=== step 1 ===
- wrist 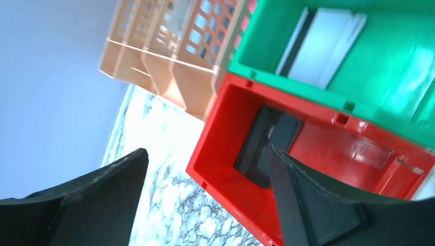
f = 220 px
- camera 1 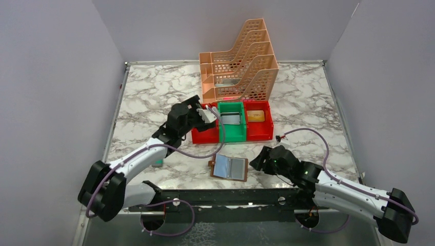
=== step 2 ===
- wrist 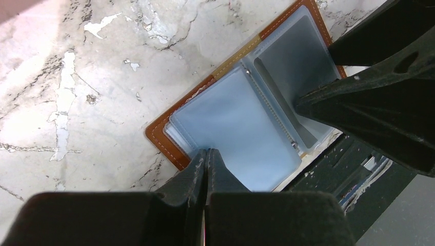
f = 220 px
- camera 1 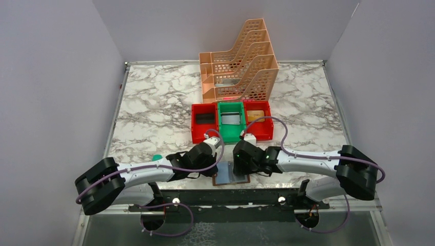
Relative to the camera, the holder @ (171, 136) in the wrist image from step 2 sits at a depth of 14.4 cm.
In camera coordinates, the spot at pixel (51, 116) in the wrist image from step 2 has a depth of 11.9 cm.
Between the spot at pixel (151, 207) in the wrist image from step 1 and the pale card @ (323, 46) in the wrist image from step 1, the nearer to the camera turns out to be the pale card @ (323, 46) in the wrist image from step 1.
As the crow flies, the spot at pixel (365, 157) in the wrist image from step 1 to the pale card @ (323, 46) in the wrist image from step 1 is 12.3 cm.
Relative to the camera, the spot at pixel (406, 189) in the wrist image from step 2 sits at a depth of 26.8 cm.
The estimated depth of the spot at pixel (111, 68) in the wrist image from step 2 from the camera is 12.6 cm.
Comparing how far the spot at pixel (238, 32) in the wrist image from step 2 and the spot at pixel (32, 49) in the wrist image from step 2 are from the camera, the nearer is the spot at pixel (32, 49) in the wrist image from step 2.
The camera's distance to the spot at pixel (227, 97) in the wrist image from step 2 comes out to 14.9 cm.
